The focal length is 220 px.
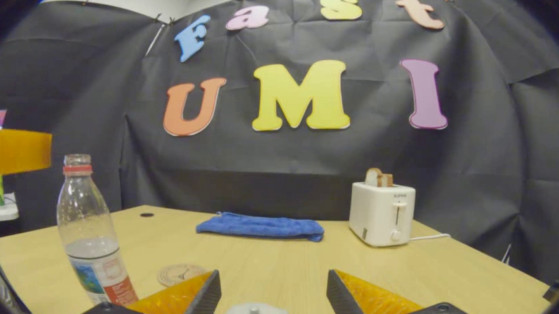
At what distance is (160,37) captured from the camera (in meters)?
1.14

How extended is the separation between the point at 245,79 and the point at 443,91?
788 mm

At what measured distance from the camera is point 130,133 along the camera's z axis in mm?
962

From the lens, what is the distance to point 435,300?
0.18 metres

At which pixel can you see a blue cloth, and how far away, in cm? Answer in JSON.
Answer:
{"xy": [261, 227], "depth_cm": 55.2}

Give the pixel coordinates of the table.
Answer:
(451, 274)

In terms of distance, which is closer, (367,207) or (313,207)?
(367,207)

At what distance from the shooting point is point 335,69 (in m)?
0.75

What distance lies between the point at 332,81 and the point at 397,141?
0.34 metres

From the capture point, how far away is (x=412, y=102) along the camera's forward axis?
623 mm

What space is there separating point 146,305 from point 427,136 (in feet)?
2.65

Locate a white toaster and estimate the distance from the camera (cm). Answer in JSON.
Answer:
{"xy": [381, 211], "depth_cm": 44.5}

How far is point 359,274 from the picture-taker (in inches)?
12.36

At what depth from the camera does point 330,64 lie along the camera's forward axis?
0.76m

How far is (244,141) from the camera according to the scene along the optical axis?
0.80m

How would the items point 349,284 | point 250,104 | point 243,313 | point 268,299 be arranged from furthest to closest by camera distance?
point 250,104 → point 268,299 → point 243,313 → point 349,284

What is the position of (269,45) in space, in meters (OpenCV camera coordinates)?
(-0.046, -0.583, 0.860)

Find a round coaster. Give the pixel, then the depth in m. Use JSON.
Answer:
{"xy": [181, 274], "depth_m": 0.284}

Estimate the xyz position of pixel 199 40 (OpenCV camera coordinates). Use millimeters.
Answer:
(-452, -779, 1011)

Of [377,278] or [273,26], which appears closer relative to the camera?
[377,278]

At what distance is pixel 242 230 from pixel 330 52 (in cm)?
81.5
